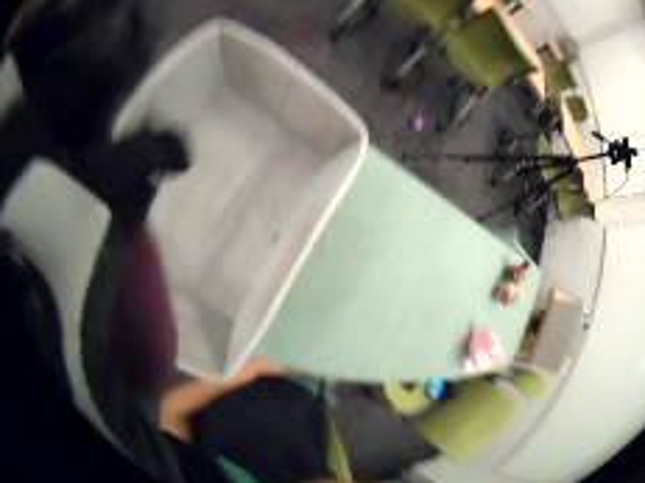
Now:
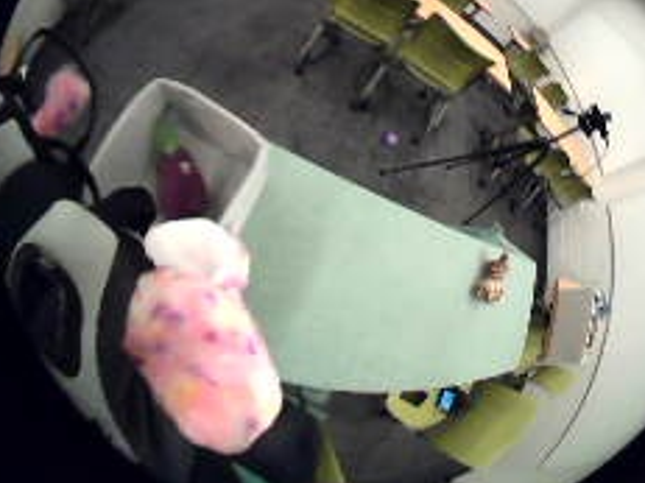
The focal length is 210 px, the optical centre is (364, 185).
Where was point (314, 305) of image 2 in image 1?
[359, 299]
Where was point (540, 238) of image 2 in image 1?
[536, 245]
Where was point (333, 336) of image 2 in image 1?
[372, 330]
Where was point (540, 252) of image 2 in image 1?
[535, 259]
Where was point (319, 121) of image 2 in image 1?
[348, 94]
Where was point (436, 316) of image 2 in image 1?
[461, 314]
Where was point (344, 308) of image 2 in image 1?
[387, 303]
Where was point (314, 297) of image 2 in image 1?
[360, 291]
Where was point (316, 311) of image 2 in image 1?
[361, 305]
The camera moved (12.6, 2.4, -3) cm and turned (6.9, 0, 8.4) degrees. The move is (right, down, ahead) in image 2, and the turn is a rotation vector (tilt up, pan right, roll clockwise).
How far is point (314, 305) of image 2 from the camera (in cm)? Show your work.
Same point in image 1: (359, 299)
Lens distortion: too large to triangulate
Depth ~ 37.8 cm
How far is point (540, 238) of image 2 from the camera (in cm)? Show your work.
Same point in image 1: (536, 245)
Lens distortion: too large to triangulate
Depth ~ 192.4 cm
